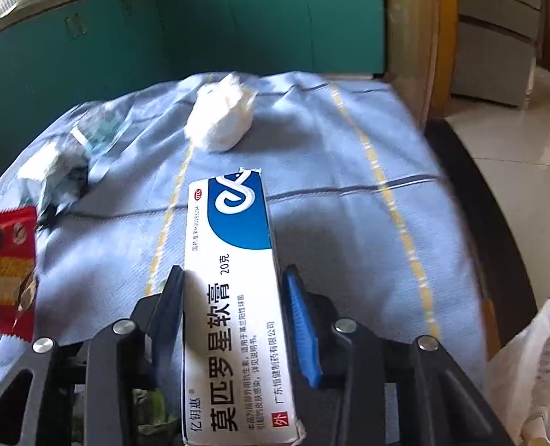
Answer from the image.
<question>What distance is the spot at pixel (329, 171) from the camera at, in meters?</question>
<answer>approximately 0.212 meters</answer>
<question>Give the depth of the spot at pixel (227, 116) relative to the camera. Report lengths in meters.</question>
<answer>approximately 0.207 meters</answer>
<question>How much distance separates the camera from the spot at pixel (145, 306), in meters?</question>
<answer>approximately 0.085 meters</answer>
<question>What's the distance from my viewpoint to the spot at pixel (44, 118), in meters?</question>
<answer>approximately 0.634 meters</answer>
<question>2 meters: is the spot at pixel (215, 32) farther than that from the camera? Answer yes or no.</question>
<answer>no</answer>
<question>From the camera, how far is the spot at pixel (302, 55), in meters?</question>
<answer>approximately 1.409 meters</answer>
